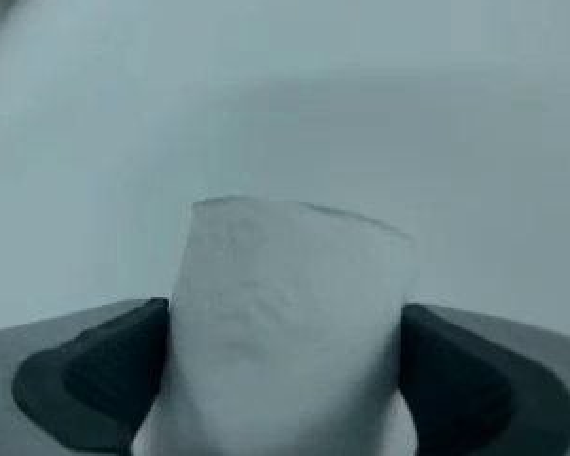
Compared with the point at (339,131), the point at (57,105) is farther from the lens by 0.160 m.
The point at (158,218) has a depth from the camera of 0.251 m.
The point at (275,110) sits 0.225 m from the camera.
The distance between the lens and the point at (525,78) is 0.161 m.
The point at (294,148) is at a depth of 0.216 m.
